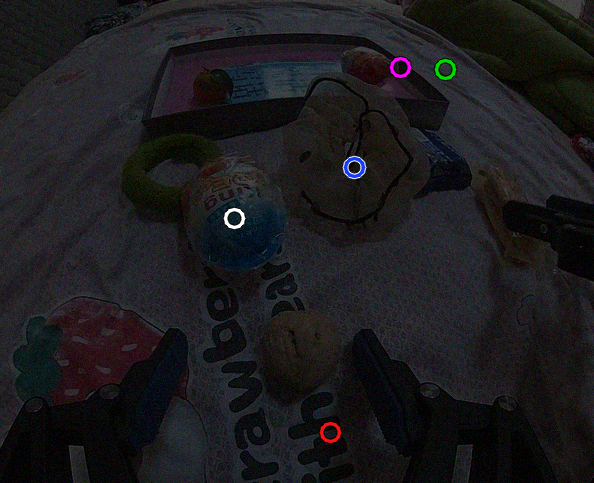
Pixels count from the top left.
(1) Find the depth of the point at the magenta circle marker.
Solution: approximately 31.5 centimetres
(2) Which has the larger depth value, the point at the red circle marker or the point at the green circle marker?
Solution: the point at the green circle marker
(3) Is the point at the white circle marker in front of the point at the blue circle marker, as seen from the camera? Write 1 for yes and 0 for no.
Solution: 1
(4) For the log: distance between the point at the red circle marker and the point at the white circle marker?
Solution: approximately 10.2 centimetres
